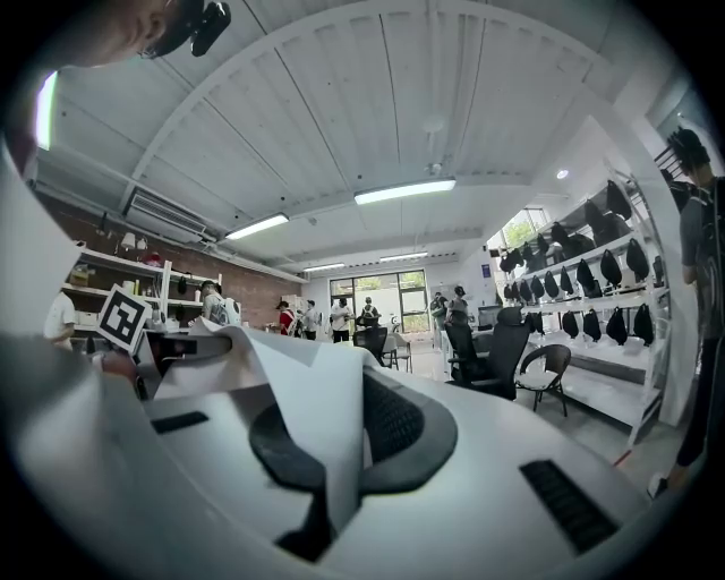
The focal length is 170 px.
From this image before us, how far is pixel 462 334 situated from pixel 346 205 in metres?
2.119

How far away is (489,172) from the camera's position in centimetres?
176.7

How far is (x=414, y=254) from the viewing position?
4099mm

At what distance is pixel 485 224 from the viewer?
321.9 cm

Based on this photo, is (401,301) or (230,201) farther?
(401,301)

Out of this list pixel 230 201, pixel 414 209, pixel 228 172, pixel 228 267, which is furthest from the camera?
pixel 228 267

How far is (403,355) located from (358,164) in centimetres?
284.9

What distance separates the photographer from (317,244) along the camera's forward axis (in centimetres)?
386.4

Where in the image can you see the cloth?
(323, 432)

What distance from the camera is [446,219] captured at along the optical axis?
3057 millimetres

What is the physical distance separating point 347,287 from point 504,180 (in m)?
4.472

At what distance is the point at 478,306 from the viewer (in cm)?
459.8

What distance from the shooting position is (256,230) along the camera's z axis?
7.442 ft

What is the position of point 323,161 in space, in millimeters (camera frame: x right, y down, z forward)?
(-437, -1399, 1679)

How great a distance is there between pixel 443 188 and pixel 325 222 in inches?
80.63

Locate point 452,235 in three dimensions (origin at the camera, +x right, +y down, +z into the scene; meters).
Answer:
(2.088, -1.127, 3.580)

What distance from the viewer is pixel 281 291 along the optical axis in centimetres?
514.2

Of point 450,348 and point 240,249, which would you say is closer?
point 450,348
